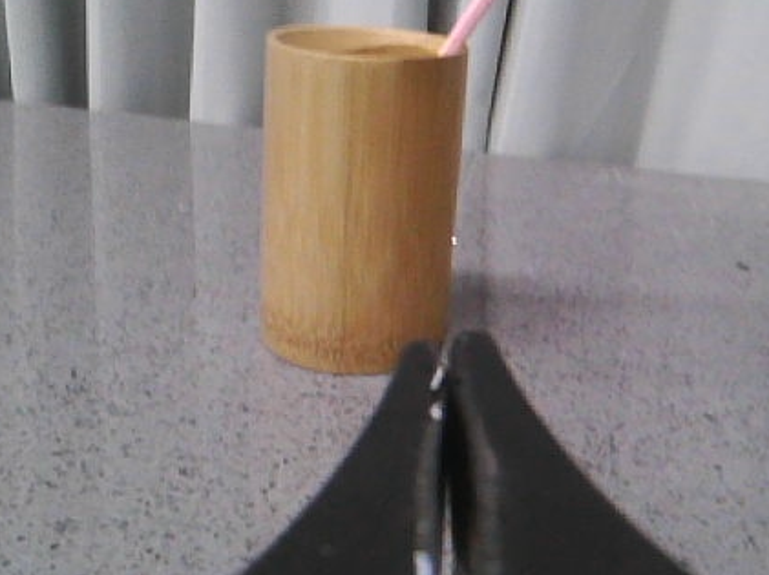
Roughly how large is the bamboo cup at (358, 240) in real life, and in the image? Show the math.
Physical size ≈ 14.5 cm
Edges: (354, 370), (367, 29)
Size in the image = √((367 - 354)² + (370 - 29)²) = 341 px
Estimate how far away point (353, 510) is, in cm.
7.5
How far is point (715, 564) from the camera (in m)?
0.27
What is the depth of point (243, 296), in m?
0.42
